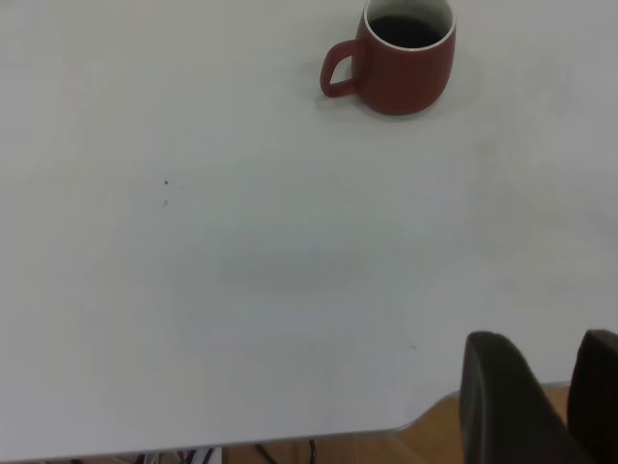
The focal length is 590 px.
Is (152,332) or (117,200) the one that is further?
(117,200)

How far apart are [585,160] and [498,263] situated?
0.446 feet

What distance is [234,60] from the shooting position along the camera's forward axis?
0.610 m

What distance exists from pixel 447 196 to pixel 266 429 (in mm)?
253

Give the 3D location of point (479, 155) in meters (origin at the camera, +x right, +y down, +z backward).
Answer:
(0.152, -0.078, -0.550)

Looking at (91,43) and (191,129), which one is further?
(91,43)

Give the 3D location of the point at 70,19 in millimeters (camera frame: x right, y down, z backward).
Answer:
(-264, -236, -642)

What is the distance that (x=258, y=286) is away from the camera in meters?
0.499

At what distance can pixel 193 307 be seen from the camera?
0.493 meters

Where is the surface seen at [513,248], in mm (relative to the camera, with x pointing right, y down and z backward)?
(168, 8, -507)

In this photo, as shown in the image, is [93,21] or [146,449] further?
[93,21]

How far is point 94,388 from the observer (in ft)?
1.531

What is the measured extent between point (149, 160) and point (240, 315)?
18.1 cm

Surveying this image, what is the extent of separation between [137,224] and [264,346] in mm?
162

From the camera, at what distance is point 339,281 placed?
1.636 ft

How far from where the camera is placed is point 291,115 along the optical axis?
0.577m

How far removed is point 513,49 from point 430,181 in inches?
7.13

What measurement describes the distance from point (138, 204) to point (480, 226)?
30.6 cm

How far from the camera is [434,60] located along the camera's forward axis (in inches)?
19.82

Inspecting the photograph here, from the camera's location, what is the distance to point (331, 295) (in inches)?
19.43

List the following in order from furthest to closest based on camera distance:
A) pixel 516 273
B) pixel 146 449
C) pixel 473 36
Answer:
pixel 473 36
pixel 516 273
pixel 146 449

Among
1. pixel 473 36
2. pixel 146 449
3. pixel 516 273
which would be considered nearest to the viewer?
pixel 146 449

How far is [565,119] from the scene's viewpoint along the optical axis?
56.4 centimetres
